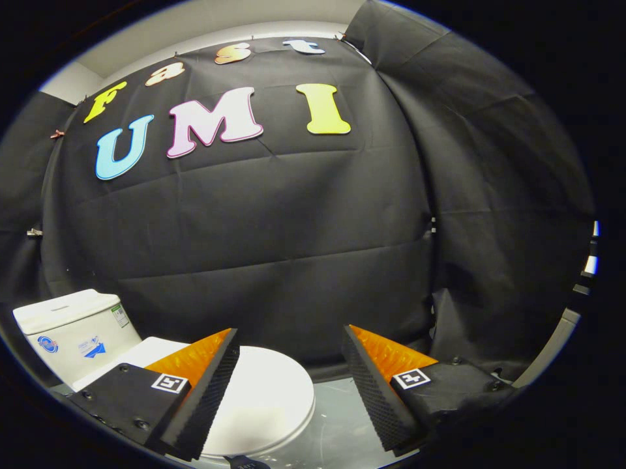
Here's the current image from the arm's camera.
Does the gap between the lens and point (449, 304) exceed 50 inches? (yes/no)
No.

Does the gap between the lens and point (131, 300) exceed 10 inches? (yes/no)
Yes.

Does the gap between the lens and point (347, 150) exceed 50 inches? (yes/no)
No.

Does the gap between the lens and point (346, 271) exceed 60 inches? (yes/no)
No.

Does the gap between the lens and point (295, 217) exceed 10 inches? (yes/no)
Yes.

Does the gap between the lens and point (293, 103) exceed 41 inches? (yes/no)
No.

